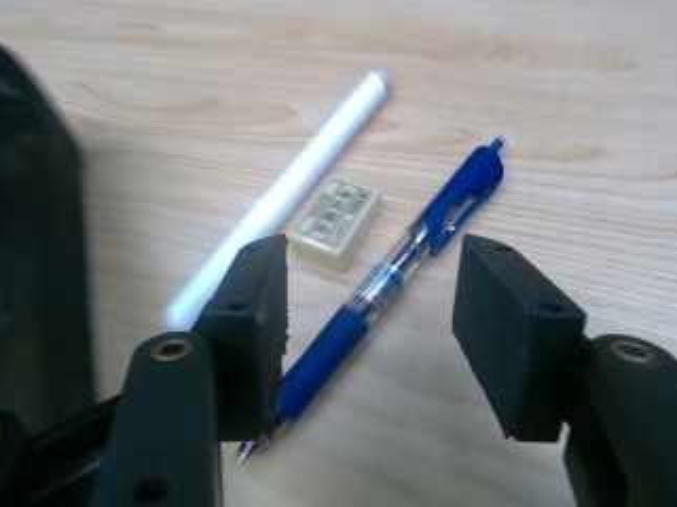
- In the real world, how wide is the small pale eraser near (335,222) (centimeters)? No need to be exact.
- My estimate is 2 centimeters.
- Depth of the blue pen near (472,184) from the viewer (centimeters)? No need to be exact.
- Maybe 17 centimeters.
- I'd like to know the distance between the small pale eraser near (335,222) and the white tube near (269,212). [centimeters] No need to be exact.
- Somewhere around 3 centimeters.
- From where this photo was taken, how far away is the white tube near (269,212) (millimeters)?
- The white tube near (269,212) sits about 175 millimeters away.
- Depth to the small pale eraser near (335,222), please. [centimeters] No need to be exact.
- That's 16 centimeters.
